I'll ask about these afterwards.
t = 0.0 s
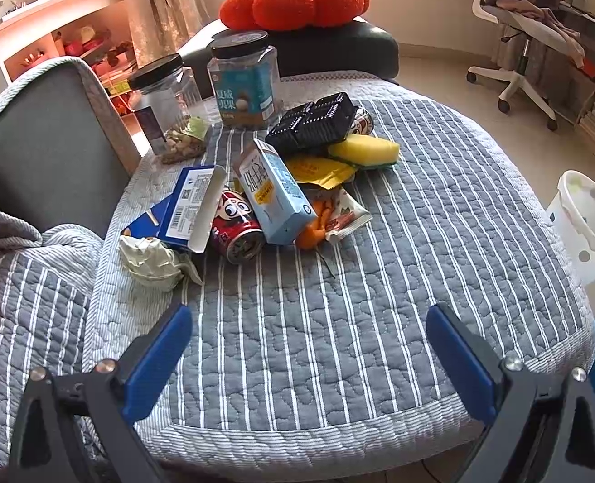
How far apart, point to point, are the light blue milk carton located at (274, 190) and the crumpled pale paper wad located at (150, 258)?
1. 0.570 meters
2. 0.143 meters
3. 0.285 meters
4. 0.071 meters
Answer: 2.
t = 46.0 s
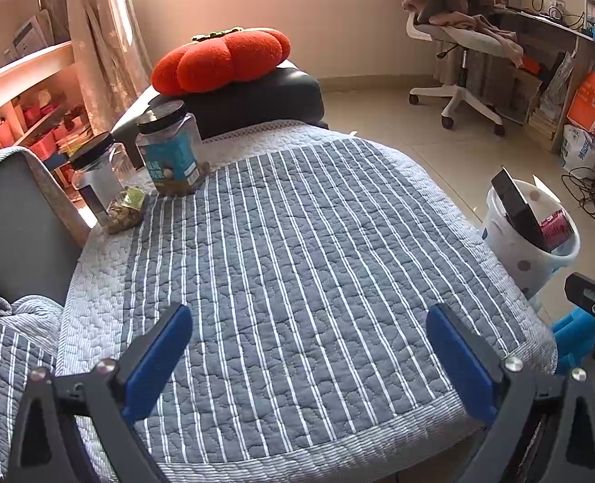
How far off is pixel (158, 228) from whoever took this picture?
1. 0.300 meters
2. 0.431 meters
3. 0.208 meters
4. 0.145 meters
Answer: 2.
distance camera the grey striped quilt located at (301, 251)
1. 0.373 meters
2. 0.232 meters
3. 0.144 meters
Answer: 1.
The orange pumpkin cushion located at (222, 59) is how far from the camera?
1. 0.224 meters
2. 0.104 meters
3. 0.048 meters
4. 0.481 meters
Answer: 4.
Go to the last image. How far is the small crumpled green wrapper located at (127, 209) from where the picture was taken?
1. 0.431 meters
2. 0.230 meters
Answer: 1.
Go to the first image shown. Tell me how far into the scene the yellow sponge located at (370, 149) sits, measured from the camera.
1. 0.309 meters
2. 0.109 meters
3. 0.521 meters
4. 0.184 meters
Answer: 1.
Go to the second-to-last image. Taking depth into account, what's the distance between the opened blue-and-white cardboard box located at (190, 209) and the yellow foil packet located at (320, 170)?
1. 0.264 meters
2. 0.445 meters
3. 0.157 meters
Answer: 3.
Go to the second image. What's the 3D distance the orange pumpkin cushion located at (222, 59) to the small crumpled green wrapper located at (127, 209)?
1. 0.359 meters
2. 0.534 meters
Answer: 1.
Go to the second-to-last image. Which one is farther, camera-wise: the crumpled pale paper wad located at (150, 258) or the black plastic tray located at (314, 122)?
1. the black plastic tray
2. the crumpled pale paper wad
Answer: 1.
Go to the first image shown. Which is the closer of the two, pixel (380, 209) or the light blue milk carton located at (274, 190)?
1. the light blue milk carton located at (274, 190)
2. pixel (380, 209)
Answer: 1.
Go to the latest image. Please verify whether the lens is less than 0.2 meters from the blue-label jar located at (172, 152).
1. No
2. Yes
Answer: 1.
